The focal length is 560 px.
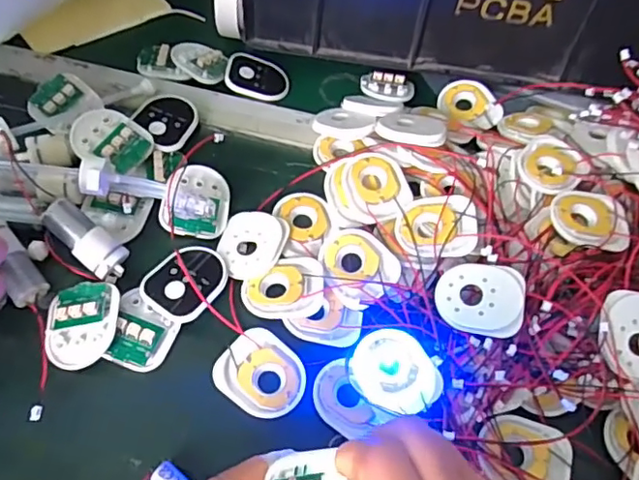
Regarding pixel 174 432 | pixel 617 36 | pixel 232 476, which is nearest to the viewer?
pixel 232 476

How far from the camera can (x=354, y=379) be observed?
36.7 centimetres

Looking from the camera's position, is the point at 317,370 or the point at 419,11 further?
the point at 419,11

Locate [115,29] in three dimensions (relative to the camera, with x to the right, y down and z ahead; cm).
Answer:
(-19.9, -20.6, 55.1)

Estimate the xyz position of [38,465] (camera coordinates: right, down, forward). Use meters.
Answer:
(-0.166, 0.133, 0.332)

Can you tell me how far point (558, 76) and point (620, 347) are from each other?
267 millimetres

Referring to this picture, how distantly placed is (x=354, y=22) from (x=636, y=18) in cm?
23.6

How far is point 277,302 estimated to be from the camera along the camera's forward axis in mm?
391

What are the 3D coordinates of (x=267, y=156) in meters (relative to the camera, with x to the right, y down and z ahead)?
(-0.043, -0.070, 0.468)

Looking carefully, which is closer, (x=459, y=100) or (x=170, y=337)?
(x=170, y=337)

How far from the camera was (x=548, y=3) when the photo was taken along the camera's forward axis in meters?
0.468

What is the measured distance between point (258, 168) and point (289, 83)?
0.360 ft

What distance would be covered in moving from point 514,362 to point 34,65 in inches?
18.19

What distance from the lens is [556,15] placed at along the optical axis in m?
0.476

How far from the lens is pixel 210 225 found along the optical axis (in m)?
0.423

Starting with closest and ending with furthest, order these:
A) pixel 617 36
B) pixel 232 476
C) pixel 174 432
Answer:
1. pixel 232 476
2. pixel 174 432
3. pixel 617 36

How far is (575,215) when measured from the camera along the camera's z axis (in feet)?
1.395

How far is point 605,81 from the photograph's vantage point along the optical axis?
1.667 ft

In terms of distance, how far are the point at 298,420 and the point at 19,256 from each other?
0.212 metres

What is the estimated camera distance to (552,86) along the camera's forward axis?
52.2cm

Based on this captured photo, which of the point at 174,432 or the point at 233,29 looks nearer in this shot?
the point at 174,432

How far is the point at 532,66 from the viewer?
514 mm

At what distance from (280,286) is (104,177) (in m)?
0.146
